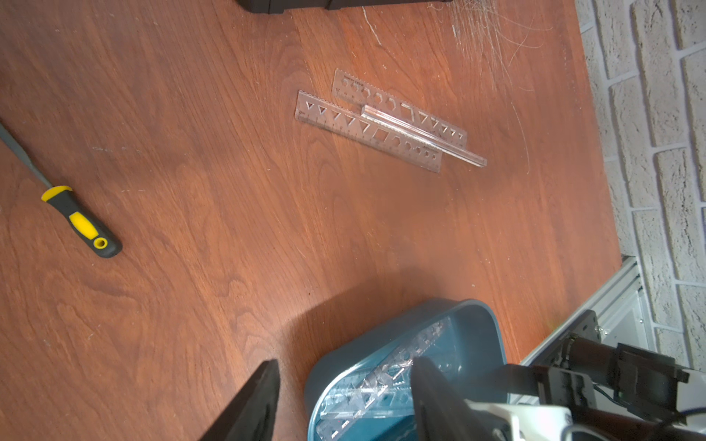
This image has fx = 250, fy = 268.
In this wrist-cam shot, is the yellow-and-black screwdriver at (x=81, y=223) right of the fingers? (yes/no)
No.

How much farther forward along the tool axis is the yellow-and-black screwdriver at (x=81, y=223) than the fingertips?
Still 11 cm.

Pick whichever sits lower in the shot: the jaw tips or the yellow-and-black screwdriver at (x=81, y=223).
The jaw tips are lower in the shot.

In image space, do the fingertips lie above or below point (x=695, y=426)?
In the picture, the fingertips are above point (x=695, y=426).

